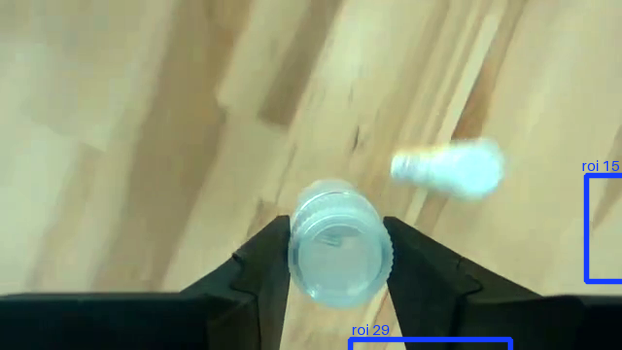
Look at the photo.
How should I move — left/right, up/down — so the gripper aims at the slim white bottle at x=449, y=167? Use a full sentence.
Centering the claw on the slim white bottle at x=449, y=167 means moving it 39 mm right and 20 mm up.
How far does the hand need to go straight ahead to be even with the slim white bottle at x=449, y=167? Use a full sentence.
The fingertips would draw even with the slim white bottle at x=449, y=167 after a forward move of 12 mm.
